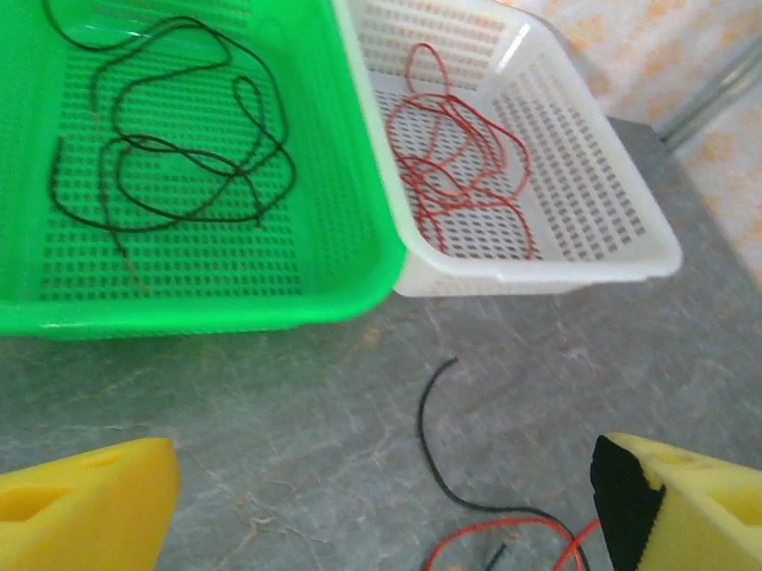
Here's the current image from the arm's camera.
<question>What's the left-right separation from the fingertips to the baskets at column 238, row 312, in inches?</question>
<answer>left 2.8</answer>
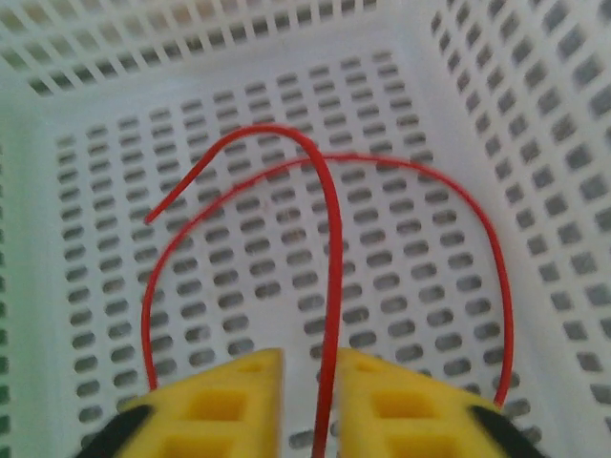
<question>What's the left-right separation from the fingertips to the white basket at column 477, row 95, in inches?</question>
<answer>right 2.7</answer>
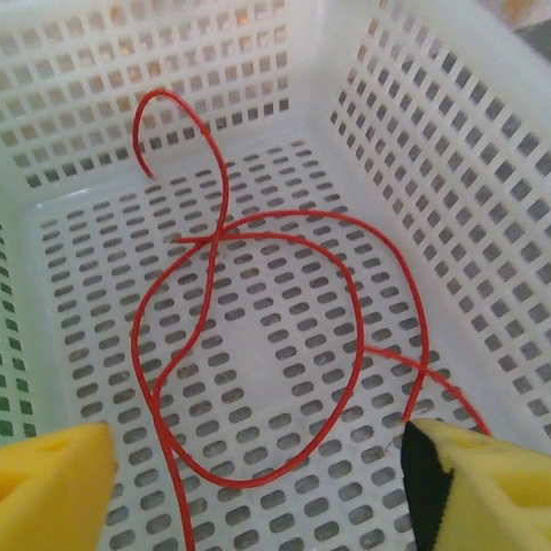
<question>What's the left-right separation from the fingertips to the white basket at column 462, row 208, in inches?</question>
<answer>right 3.7</answer>
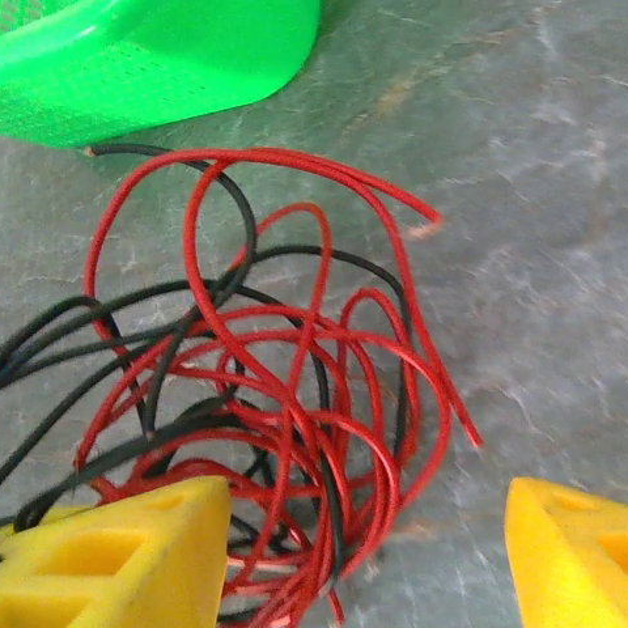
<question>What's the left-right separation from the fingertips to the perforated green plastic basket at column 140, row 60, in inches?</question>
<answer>left 3.3</answer>
